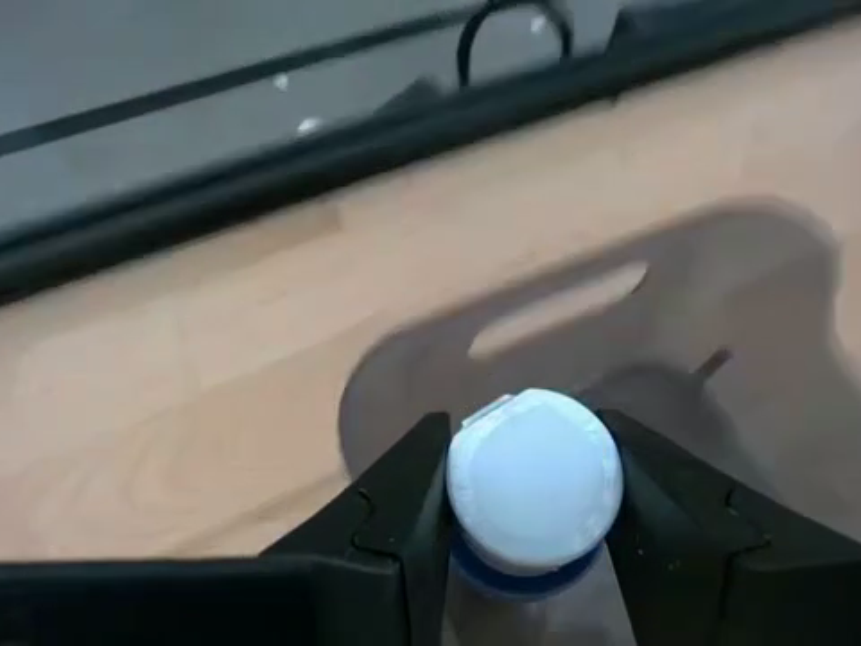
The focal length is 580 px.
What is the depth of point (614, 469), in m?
0.09
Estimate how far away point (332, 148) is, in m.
0.24
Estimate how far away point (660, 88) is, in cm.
29.5
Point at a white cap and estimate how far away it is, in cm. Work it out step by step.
Position in the image: (535, 481)
Edges: (495, 401), (573, 558)
Size in pixels = √((573 - 495)² + (558 - 401)²) = 175 px
Actual size ≈ 2.6 cm
Distance from the camera = focal length × actual size / size in pixels = 580 × 2.6 / 175 = 8.6 cm
